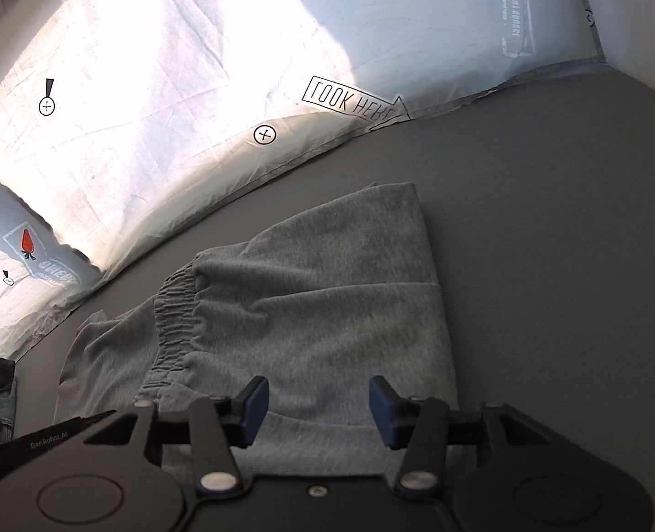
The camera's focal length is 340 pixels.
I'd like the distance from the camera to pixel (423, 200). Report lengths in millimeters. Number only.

295

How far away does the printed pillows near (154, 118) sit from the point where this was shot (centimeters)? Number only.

36.5

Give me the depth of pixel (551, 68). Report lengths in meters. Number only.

0.338

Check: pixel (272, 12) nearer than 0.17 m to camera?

No

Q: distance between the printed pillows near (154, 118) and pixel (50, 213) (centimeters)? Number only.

24.1

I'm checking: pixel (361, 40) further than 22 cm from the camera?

Yes

